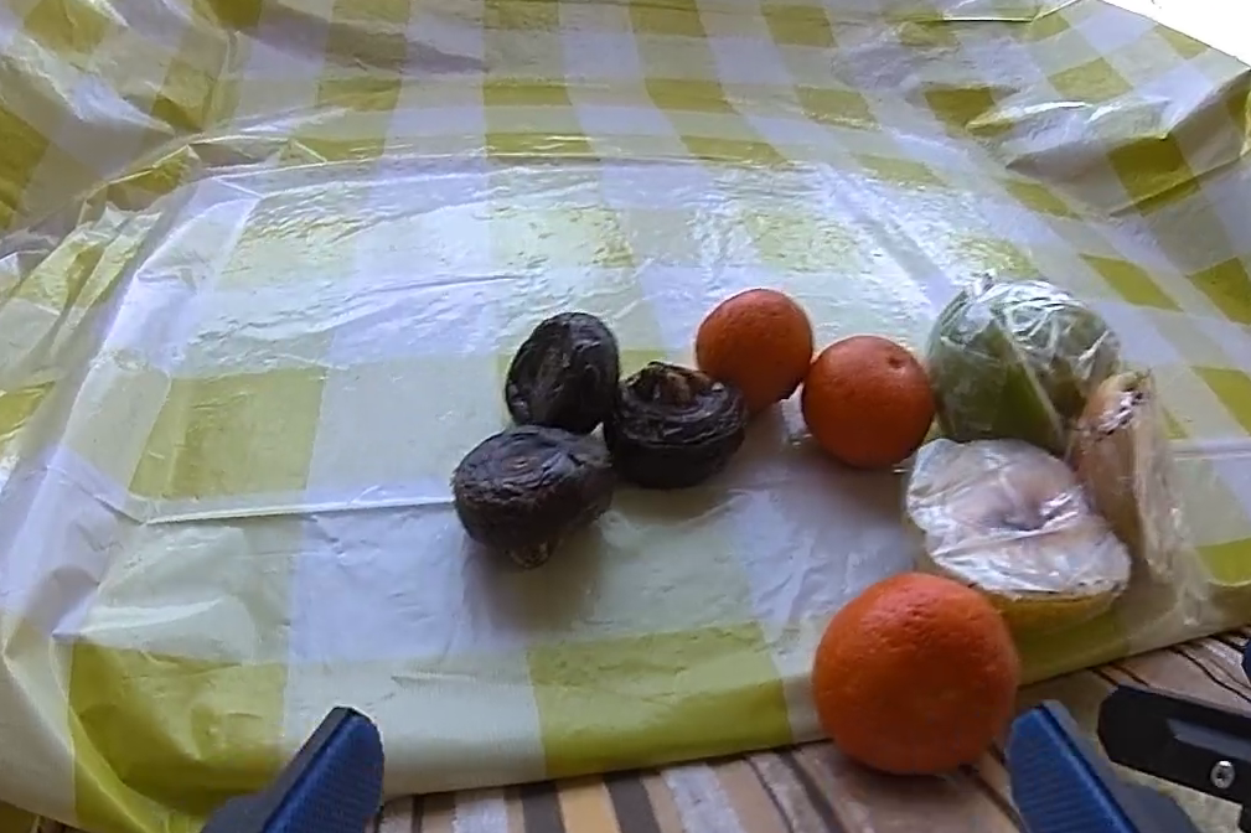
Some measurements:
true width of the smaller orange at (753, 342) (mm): 33
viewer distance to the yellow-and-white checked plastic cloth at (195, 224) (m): 0.276
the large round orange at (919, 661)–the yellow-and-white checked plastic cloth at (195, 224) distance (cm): 34.0
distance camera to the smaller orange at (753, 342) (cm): 22.0
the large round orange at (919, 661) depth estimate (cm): 14.6
